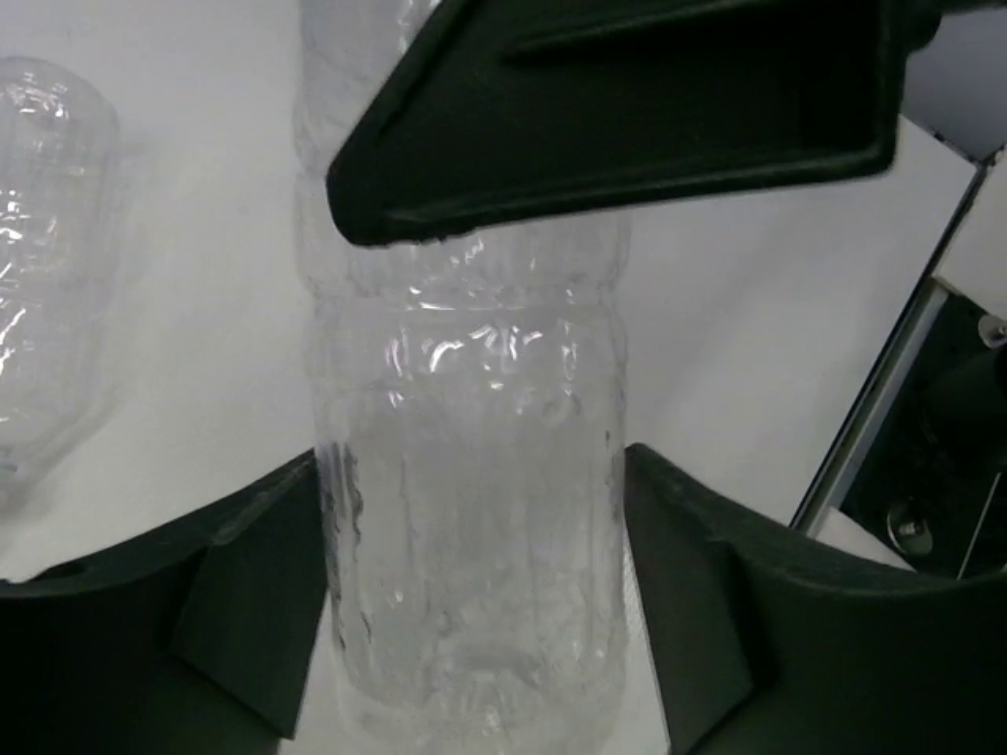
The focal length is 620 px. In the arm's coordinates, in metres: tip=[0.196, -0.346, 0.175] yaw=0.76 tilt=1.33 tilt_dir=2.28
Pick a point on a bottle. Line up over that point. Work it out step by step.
Bottle: at (57, 125)
Where the gripper would land: (431, 562)
Offset right in the image ≈ -0.219 m
Offset up in the image ≈ 0.231 m
Image right, in the arm's axes = (cos(yaw), sin(yaw)) = (cos(0.76), sin(0.76)) = (0.725, 0.689)
Image up, in the arm's axes = (-sin(yaw), cos(yaw)) = (-0.689, 0.725)
Move = offset right · image right + offset up · image up = -0.219 · (0.725, 0.689) + 0.231 · (-0.689, 0.725) = (-0.318, 0.017) m
Goal = tip + move = (0.196, -0.346) + (-0.318, 0.017) = (-0.122, -0.329) m
Distance to move = √((-0.318)² + 0.017²) = 0.318 m
Lined up already (within 0.02 m)? 0.318 ≥ 0.02, so no
